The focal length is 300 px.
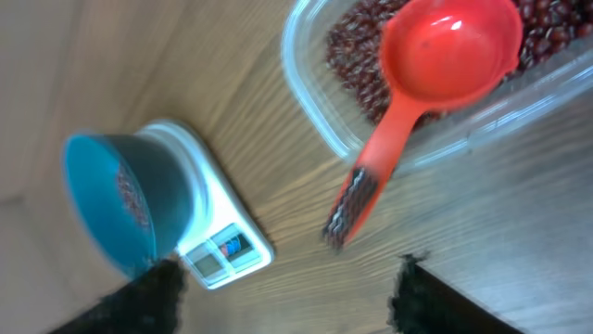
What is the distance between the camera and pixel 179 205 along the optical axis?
311 millimetres

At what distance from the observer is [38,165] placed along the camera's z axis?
704mm

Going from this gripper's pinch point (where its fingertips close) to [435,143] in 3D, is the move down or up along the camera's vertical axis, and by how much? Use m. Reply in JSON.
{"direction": "up", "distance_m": 0.046}

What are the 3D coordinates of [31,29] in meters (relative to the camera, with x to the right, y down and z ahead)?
(-0.367, -0.191, 0.418)

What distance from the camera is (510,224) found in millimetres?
209

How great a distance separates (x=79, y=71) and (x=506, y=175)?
57.2 centimetres

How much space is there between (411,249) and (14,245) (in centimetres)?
106.3

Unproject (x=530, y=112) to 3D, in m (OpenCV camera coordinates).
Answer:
(0.102, -0.023, 0.128)

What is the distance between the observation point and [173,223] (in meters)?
0.304

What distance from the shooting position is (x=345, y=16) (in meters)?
0.189

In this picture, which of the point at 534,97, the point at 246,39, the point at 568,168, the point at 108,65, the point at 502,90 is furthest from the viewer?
the point at 108,65

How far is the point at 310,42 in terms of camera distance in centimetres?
18.3

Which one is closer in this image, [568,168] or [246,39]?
[568,168]

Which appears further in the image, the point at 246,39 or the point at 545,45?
the point at 246,39

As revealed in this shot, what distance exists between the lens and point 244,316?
1.386 feet

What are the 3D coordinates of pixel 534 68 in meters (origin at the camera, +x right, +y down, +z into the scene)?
(0.121, -0.049, 0.150)

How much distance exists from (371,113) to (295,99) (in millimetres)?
94

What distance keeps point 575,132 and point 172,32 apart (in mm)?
361

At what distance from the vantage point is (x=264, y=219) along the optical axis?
34.0cm

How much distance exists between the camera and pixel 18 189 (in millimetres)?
805

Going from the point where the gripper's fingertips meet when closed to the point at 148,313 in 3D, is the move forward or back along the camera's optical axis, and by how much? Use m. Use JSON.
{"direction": "back", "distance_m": 0.023}

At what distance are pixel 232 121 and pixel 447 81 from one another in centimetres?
21.9

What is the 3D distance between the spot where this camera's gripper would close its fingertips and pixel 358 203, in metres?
0.084

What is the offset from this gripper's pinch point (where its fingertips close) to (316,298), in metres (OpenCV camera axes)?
(0.025, 0.113, 0.239)

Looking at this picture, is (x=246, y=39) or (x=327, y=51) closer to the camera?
(x=327, y=51)

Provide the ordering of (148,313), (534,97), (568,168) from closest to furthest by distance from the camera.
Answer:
(148,313), (534,97), (568,168)

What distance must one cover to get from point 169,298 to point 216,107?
270 millimetres
